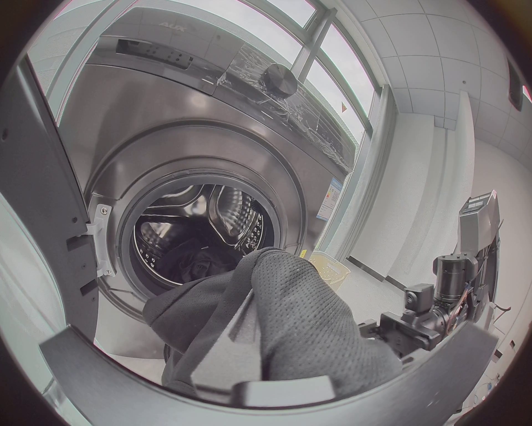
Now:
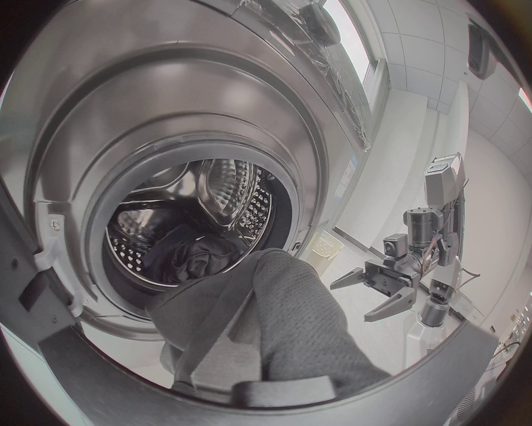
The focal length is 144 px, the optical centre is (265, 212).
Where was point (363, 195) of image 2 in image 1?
[377, 223]
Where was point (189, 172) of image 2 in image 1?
[202, 196]
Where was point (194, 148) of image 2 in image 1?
[196, 178]
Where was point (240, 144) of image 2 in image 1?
[224, 175]
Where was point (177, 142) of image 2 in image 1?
[186, 174]
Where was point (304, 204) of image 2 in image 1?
[286, 223]
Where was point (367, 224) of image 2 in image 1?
[382, 253]
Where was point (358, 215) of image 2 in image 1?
[373, 243]
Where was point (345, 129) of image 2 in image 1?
[317, 158]
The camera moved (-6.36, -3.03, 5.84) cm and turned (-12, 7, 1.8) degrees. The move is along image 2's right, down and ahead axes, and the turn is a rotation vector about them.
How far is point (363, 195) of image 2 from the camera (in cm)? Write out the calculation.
In image 1: (377, 223)
Lens distortion: too large to triangulate
Depth by eye ~ 199.7 cm
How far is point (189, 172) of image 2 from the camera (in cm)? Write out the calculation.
In image 1: (202, 196)
Lens distortion: too large to triangulate
Depth by eye ~ 35.1 cm
